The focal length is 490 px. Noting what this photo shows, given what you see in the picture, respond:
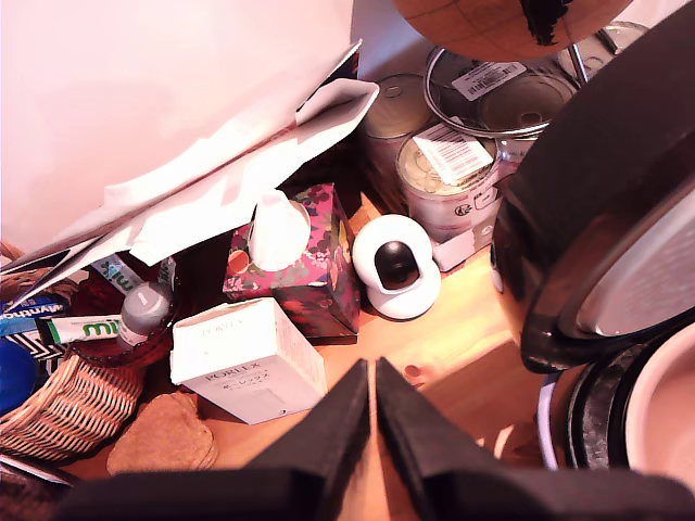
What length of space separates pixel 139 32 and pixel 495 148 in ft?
1.183

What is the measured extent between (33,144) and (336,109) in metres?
0.313

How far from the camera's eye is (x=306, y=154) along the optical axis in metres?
0.446

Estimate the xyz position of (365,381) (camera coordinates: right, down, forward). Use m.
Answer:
(0.003, 0.029, 0.115)

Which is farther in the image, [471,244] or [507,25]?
[471,244]

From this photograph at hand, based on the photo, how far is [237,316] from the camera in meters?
0.419

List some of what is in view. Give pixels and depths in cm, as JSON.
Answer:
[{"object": "floral tissue box", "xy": [310, 266], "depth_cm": 42.3}, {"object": "wicker basket", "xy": [65, 410], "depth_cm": 47.0}, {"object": "white box", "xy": [248, 359], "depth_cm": 39.4}]

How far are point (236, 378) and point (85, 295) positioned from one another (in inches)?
8.45

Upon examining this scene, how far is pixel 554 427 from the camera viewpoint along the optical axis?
1.023 feet

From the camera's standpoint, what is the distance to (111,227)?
487 millimetres

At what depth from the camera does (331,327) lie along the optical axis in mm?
511

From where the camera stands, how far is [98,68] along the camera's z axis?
475 millimetres

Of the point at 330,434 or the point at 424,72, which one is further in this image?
the point at 424,72

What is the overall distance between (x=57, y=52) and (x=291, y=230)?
0.897 ft

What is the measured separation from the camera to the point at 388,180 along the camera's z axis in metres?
0.561

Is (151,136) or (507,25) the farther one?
(151,136)

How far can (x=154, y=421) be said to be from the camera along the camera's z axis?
0.507 meters

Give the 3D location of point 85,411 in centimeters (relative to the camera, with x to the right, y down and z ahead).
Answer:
(-26.2, 15.1, 48.8)
